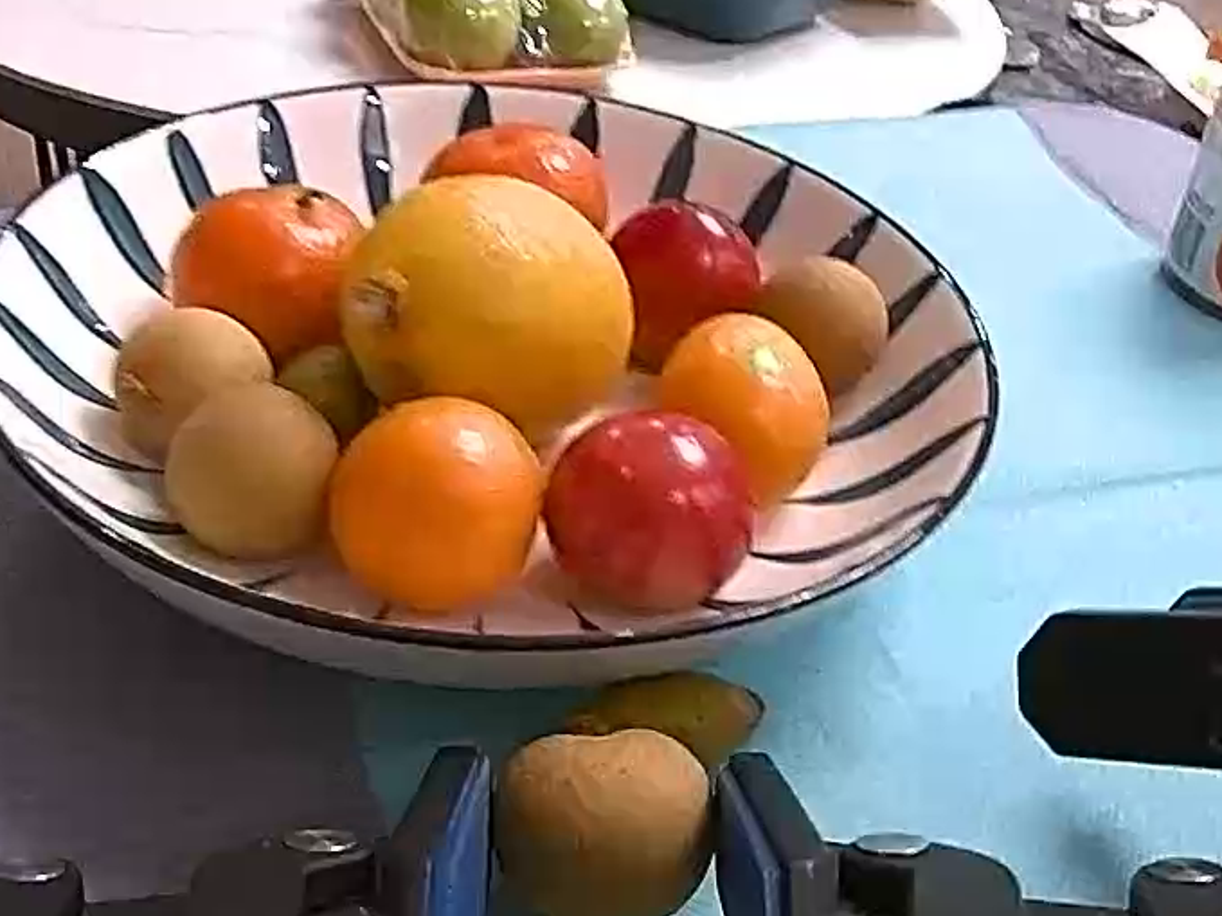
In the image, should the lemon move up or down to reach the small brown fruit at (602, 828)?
down
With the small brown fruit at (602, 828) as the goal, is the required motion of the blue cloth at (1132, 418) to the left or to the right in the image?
left
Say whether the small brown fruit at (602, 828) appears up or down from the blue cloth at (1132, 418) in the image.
down
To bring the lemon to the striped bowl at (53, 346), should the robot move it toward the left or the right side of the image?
left
